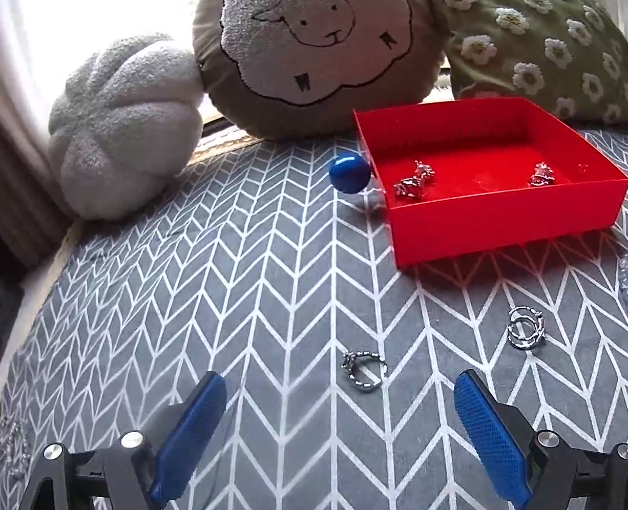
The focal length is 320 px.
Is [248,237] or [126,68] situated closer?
[248,237]

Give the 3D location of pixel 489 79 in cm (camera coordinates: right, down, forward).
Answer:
(21.0, -22.6, 30.2)

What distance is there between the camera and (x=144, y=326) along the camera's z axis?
0.793ft

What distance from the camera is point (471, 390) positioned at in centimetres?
9.2

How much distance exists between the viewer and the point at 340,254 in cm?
23.6

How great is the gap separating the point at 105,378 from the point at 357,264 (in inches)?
9.14

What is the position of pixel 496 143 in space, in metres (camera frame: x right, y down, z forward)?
(0.201, -0.132, 0.297)

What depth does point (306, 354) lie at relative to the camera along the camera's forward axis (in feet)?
0.599

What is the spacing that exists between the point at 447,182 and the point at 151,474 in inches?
11.50

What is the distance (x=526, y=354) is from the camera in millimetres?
139

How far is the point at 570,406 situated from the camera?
0.108 metres

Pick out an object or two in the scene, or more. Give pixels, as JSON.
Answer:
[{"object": "silver ring", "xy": [363, 370]}]

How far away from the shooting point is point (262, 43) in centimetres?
32.6

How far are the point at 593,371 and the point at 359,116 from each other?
300 mm

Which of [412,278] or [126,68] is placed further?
[126,68]

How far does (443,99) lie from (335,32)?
0.226 meters

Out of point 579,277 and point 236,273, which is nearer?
point 579,277

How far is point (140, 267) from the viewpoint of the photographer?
310mm
